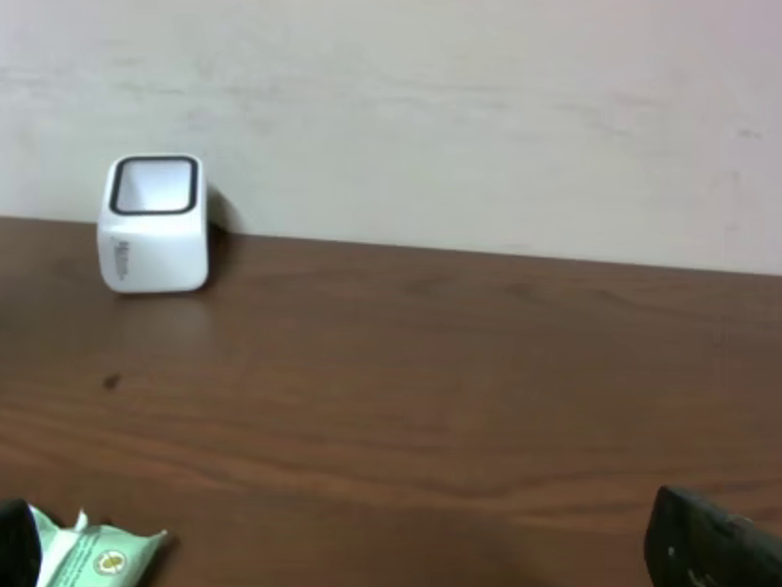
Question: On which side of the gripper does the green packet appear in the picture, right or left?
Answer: left

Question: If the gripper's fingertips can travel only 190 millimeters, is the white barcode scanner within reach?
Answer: no

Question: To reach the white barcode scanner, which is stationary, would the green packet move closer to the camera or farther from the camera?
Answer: farther

